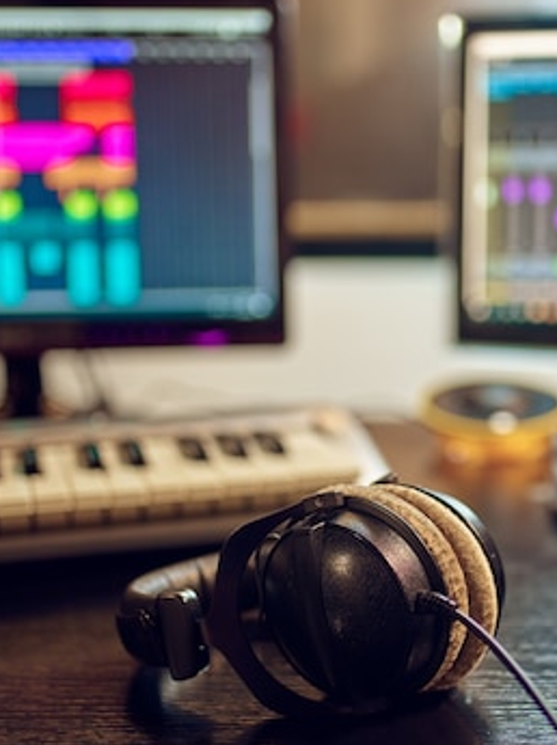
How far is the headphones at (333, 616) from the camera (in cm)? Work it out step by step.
Endpoints: (135, 660), (492, 540)
True size ~ 19.4 cm
Size in the image = sqrt((492 - 135)**2 + (660 - 540)**2) = 377 px
Focal length ~ 1410 px
Depth = focal length * true size / size in the image = 1410 * 19.4 / 377 = 72.6 cm
